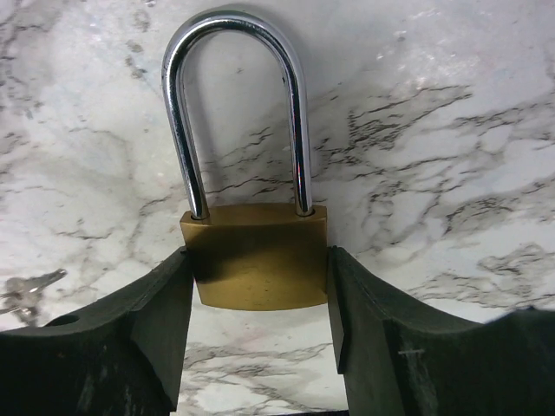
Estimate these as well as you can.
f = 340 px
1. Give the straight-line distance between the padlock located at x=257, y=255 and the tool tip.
16 mm
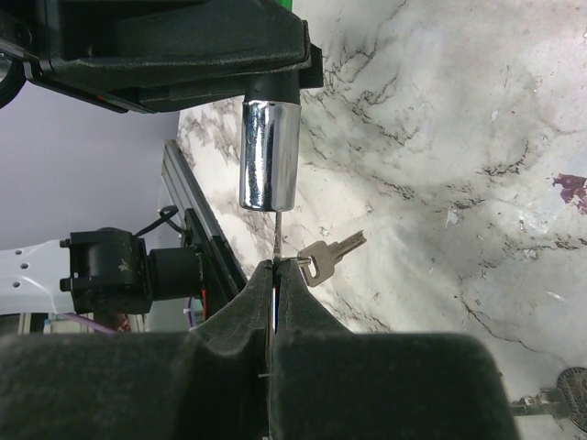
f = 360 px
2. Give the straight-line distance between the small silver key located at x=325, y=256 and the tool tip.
20 mm
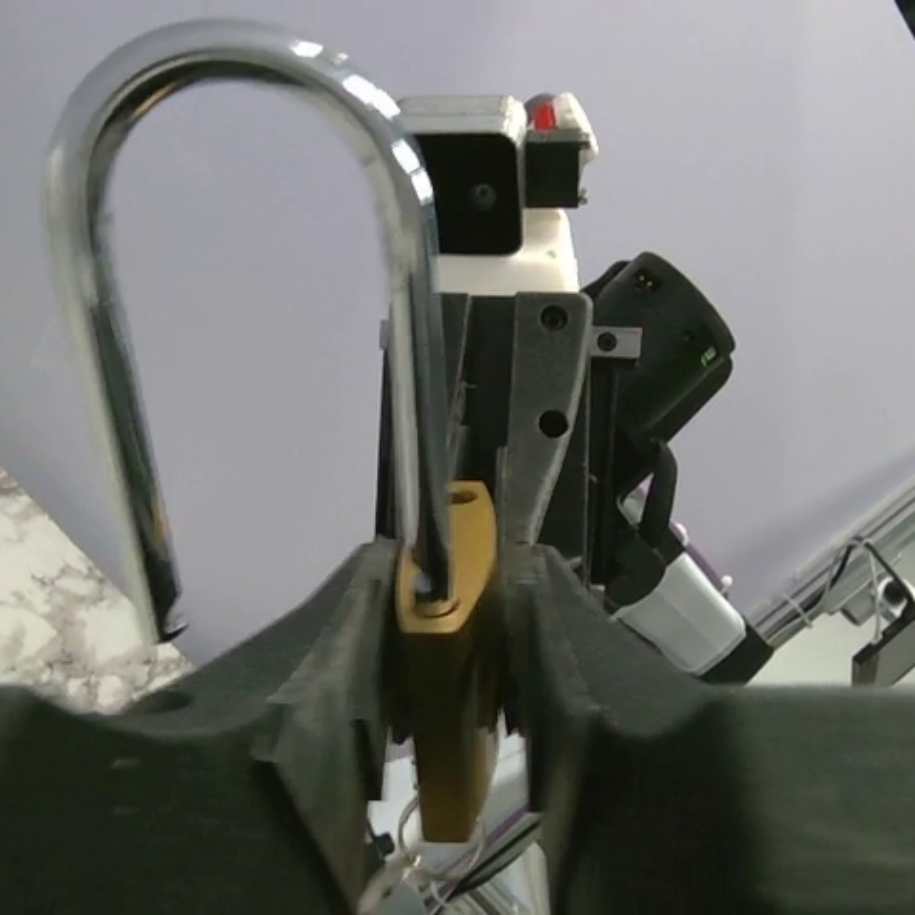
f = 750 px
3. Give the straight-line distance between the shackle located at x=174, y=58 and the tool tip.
97 mm
